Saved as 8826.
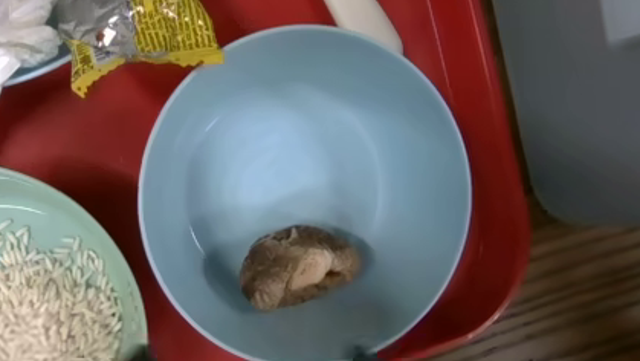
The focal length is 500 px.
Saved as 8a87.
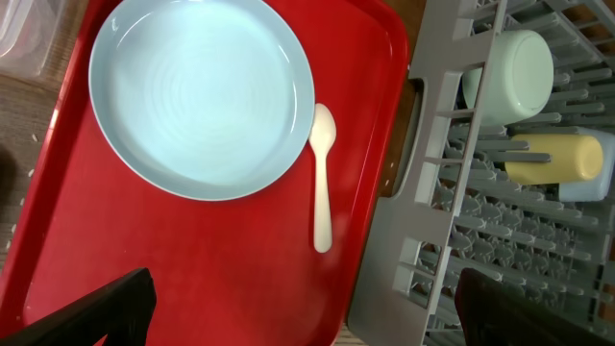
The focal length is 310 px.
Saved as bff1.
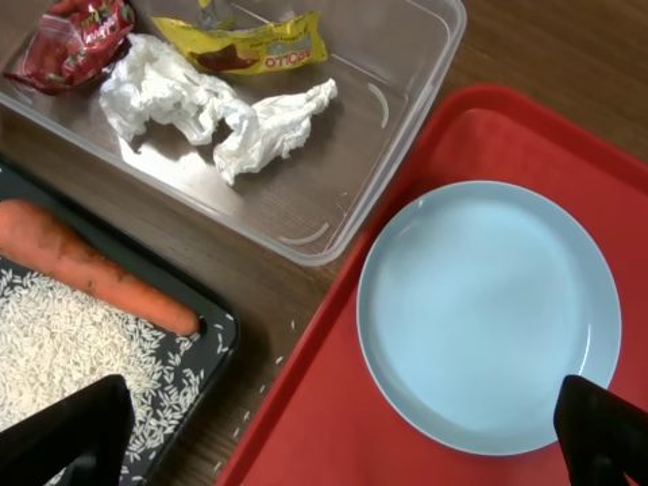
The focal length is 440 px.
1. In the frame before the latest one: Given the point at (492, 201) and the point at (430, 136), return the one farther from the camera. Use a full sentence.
Measured from the camera, the farther of the point at (492, 201) and the point at (430, 136) is the point at (492, 201).
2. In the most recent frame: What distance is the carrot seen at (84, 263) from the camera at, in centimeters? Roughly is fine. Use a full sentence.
The estimated depth of the carrot seen at (84, 263) from the camera is 29 centimetres.
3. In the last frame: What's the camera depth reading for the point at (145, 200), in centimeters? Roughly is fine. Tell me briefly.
The point at (145, 200) sits 33 centimetres from the camera.
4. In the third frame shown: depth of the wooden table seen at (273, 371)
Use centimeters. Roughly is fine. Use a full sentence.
In camera coordinates, the wooden table seen at (273, 371) has a depth of 30 centimetres.
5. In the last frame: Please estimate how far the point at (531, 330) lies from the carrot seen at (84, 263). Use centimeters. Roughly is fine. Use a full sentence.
Measured point to point, the point at (531, 330) and the carrot seen at (84, 263) are 31 centimetres apart.
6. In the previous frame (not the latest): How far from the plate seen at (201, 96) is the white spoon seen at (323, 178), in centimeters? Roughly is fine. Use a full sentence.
The direct distance between the white spoon seen at (323, 178) and the plate seen at (201, 96) works out to 14 centimetres.
